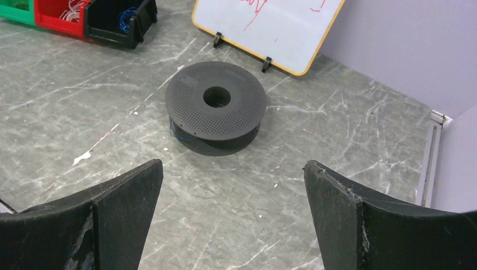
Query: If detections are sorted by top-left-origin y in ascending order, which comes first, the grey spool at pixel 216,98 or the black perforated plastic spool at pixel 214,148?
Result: the grey spool
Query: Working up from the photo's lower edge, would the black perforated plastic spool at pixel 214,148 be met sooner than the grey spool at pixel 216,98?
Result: yes
